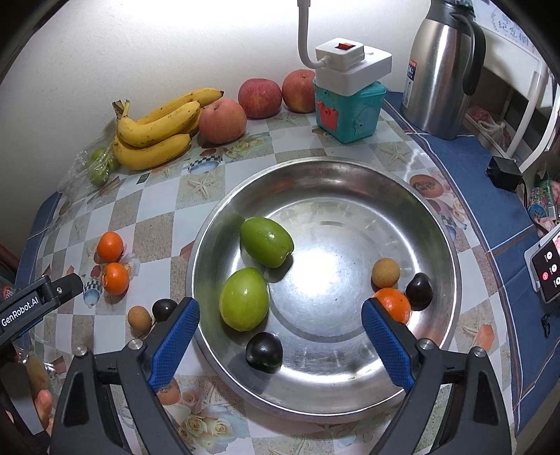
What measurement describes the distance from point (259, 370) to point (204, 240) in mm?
119

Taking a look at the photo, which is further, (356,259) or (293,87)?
(293,87)

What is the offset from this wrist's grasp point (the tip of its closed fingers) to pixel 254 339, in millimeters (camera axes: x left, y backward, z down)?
(20, -23, 39)

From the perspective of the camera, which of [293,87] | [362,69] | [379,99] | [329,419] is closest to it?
[329,419]

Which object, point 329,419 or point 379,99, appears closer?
point 329,419

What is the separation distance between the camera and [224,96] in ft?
1.121

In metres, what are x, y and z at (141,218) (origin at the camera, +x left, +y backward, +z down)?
(0.185, -0.247, -0.030)

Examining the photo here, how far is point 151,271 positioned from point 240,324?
0.134 meters

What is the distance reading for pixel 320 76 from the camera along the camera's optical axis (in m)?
0.186

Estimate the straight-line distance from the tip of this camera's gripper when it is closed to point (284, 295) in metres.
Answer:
0.055

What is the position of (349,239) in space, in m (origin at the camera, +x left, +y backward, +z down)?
(-0.068, -0.200, -0.001)

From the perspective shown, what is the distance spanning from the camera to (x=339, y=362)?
15.0 cm

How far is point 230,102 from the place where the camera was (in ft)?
0.844

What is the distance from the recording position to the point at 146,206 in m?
0.255

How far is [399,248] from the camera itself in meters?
0.187

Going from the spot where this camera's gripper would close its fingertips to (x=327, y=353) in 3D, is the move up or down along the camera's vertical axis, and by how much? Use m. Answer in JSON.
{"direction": "down", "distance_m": 0.056}

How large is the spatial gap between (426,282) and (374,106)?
22.5 centimetres

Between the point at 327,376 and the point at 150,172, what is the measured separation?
1.201ft

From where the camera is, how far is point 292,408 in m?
0.113

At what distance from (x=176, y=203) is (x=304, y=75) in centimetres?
28.5

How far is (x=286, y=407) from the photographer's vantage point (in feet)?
0.372

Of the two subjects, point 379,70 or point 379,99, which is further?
point 379,99

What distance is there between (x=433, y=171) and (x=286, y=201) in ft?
0.694

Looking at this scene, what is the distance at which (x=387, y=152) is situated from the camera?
254mm

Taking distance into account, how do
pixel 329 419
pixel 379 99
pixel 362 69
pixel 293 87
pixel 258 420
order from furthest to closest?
pixel 293 87, pixel 379 99, pixel 362 69, pixel 258 420, pixel 329 419

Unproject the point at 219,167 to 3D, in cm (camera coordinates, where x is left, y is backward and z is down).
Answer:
(8.0, -27.0, -9.9)

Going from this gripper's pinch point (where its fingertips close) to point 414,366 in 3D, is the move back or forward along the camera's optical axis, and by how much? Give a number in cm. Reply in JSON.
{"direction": "back", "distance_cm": 7.1}
